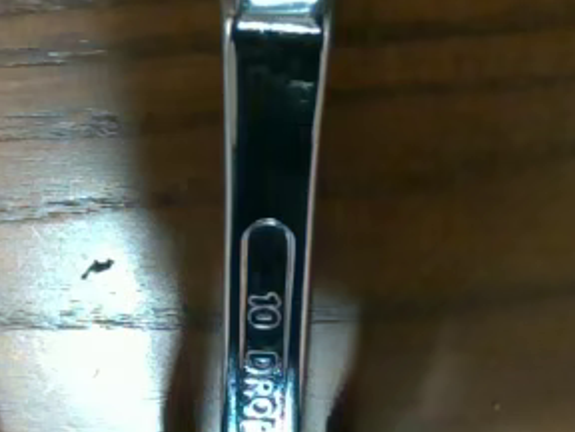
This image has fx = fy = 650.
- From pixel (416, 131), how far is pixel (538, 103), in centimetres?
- roughly 1.3 centimetres
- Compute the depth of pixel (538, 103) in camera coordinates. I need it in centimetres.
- 7.3 centimetres.
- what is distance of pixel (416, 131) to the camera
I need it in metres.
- Close to 0.075 metres.
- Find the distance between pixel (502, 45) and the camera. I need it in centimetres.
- 7.1 centimetres.
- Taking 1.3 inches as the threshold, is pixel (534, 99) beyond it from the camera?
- Yep.
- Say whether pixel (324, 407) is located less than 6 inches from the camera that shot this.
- Yep.
